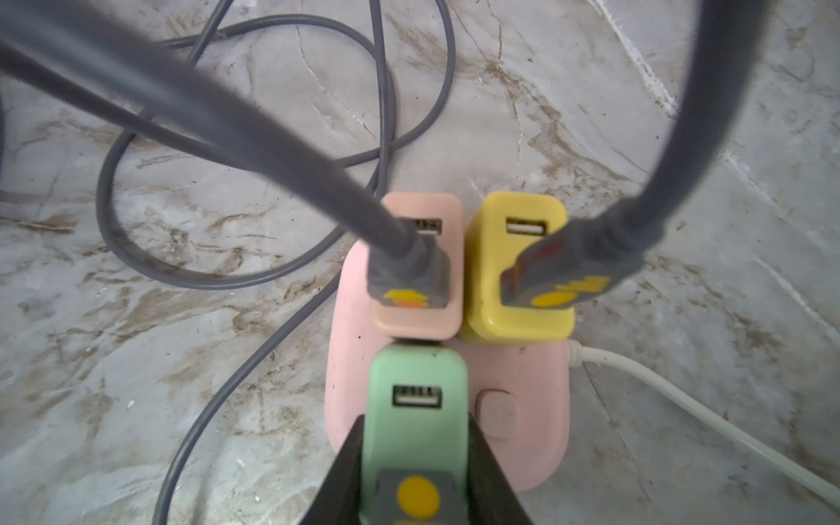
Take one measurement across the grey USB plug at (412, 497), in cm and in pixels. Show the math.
True size ≈ 1.9 cm
Edges: (374, 497), (462, 497)
Apparent size = 462 − 374 = 88 px
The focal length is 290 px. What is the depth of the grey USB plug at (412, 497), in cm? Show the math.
Distance from the camera = focal length × true size ÷ apparent size = 290 × 1.9 ÷ 88 = 6.3 cm
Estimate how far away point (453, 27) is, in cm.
20.0
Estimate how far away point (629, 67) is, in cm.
19.1
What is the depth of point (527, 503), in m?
0.131
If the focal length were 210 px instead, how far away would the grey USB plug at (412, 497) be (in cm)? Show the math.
Distance from the camera = focal length × true size ÷ apparent size = 210 × 1.9 ÷ 88 = 4.5 cm
